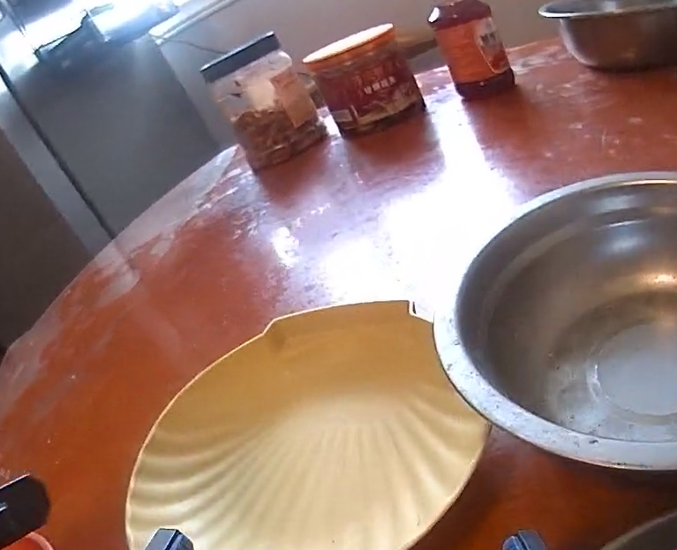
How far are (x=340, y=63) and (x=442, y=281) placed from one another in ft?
1.076

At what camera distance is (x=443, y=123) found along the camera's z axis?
19.20 inches

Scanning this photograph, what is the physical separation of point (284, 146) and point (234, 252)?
0.650ft

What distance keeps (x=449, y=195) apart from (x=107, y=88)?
40.60 inches

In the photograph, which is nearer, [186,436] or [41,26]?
[186,436]

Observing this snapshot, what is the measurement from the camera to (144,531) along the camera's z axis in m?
0.184

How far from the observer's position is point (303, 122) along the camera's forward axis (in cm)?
59.3

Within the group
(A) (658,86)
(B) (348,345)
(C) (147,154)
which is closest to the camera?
(B) (348,345)

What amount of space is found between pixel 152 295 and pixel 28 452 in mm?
169

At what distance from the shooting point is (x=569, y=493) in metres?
0.150

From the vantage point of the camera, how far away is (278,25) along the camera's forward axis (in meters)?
1.321

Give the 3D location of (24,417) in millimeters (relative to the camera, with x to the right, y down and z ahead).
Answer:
(-261, 104, 384)

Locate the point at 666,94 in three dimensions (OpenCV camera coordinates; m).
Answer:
(0.258, -0.161, 0.368)

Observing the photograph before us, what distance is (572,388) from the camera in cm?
18.3

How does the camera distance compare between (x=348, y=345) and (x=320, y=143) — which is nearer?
(x=348, y=345)

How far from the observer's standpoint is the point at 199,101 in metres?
1.432

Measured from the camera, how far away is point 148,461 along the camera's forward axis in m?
0.218

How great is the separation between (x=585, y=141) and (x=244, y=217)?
0.301 meters

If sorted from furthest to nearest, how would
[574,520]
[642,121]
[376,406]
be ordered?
1. [642,121]
2. [376,406]
3. [574,520]

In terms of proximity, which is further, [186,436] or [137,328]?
[137,328]

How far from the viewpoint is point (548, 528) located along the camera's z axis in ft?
0.472

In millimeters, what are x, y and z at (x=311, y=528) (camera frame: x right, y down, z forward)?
(-10, 91, 182)

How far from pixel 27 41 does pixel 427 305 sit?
1060 millimetres
